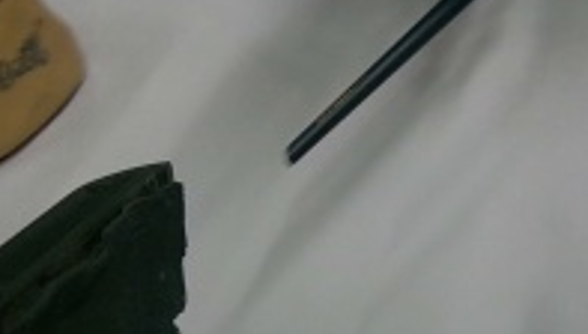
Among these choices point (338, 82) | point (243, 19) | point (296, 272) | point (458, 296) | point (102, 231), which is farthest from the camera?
point (243, 19)

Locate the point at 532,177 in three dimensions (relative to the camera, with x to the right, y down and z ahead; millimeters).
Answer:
(88, 4, 229)

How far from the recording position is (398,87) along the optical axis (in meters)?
0.276

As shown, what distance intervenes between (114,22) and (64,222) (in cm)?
29.2

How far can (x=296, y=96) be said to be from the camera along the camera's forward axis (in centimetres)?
28.6

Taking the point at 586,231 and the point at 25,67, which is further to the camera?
the point at 25,67

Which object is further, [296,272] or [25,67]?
[25,67]

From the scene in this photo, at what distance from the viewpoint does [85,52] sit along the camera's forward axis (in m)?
0.343

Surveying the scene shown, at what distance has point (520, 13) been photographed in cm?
29.3

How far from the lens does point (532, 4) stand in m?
0.295

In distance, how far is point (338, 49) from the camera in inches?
11.90

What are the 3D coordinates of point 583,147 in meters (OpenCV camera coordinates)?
(0.110, -0.007, 0.232)

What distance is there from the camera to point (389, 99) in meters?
0.273

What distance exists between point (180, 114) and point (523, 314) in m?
0.171

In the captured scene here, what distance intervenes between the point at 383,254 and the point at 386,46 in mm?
115

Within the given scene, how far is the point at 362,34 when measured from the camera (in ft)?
1.006

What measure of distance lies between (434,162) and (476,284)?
56 mm

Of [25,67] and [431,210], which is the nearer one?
[431,210]

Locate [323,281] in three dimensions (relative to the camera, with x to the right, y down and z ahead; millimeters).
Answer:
(11, 39, 221)

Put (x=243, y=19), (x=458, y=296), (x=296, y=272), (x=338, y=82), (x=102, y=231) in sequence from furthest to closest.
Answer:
(x=243, y=19) → (x=338, y=82) → (x=296, y=272) → (x=458, y=296) → (x=102, y=231)

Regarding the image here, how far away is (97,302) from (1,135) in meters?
0.233

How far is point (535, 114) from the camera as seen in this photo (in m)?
0.249

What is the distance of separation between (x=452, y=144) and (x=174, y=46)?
0.153 metres
